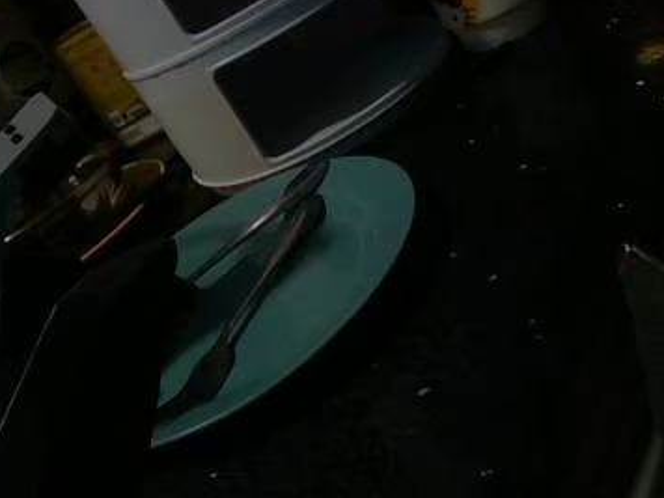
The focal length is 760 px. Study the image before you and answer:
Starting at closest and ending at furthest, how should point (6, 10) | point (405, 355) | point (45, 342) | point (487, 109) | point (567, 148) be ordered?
point (45, 342), point (405, 355), point (567, 148), point (487, 109), point (6, 10)

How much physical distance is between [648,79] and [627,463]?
0.719 feet

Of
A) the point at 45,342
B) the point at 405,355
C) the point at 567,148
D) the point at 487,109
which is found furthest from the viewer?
the point at 487,109

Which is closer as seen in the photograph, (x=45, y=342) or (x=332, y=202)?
(x=45, y=342)

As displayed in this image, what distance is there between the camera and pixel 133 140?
0.821 m

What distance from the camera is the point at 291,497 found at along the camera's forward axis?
0.864ft

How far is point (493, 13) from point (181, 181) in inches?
11.37

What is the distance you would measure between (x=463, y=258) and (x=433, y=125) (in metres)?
0.151

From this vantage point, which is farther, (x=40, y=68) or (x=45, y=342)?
(x=40, y=68)

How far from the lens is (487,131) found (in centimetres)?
41.6

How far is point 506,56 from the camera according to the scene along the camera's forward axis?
0.485 m

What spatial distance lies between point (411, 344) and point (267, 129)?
0.827 feet

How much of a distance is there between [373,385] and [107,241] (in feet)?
1.094

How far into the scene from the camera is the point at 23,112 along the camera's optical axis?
34.5 centimetres

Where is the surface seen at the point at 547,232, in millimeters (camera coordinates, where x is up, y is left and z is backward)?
(8, -90, -313)

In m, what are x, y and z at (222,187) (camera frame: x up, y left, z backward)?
(0.046, 0.078, -0.537)

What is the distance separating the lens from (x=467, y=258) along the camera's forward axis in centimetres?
32.6

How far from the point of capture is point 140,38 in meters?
0.480

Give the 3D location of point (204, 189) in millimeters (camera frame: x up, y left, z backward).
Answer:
(48, 100, -584)

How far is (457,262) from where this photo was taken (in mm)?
326

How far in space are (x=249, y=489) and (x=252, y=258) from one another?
0.530ft

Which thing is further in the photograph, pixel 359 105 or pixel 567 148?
pixel 359 105

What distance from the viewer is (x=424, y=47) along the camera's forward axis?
1.728 ft
